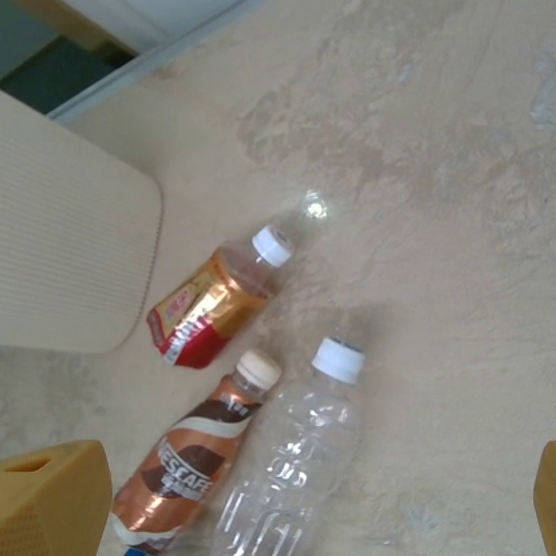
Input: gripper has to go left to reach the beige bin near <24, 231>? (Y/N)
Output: Y
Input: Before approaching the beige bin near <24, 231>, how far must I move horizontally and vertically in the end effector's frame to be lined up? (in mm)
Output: 242 millimetres to the left, 86 millimetres down
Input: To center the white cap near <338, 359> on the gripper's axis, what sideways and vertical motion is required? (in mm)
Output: 9 millimetres to the right, 124 millimetres down
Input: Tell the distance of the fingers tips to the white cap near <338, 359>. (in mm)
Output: 238 millimetres
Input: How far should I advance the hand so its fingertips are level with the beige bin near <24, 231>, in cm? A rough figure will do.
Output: 32 centimetres
